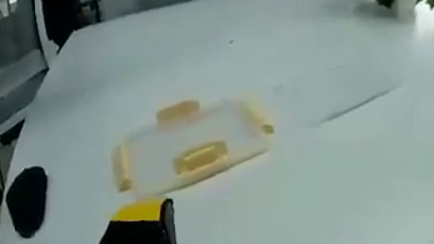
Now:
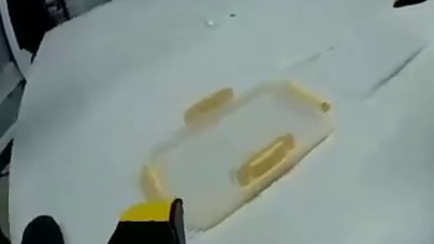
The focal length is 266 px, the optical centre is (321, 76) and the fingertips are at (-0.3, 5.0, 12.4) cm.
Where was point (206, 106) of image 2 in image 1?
[175, 112]
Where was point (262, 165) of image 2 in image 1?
[193, 161]
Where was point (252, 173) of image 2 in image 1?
[185, 166]
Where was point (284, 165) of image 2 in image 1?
[215, 166]
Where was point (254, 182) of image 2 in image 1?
[186, 173]
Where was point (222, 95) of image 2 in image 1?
[188, 105]
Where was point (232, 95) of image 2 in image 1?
[198, 106]
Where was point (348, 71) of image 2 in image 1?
[307, 102]
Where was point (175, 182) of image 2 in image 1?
[139, 164]
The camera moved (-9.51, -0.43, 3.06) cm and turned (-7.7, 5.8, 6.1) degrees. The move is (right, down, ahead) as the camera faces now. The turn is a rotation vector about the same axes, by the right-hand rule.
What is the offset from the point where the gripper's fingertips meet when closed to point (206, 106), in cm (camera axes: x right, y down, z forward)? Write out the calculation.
In image 1: (175, 112)
Lens distortion: too large to triangulate
Depth by eye ≈ 26.0 cm
Right of the camera ≈ -12.1 cm
Down from the camera ≈ 3.2 cm
From the fingertips = (right, down, depth) - fingertips = (-12.1, 3.2, 26.0) - (-0.3, 5.0, 12.4) = (-11.8, -1.8, 13.6) cm
Between the fingers? no
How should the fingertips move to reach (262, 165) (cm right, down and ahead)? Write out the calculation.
In image 1: (193, 161)
Lens distortion: too large to triangulate
Depth by eye ≈ 20.2 cm
Right of the camera ≈ -4.8 cm
Down from the camera ≈ 7.2 cm
From the fingertips = (right, down, depth) - fingertips = (-4.8, 7.2, 20.2) - (-0.3, 5.0, 12.4) = (-4.5, 2.2, 7.8) cm
Between the fingers? no
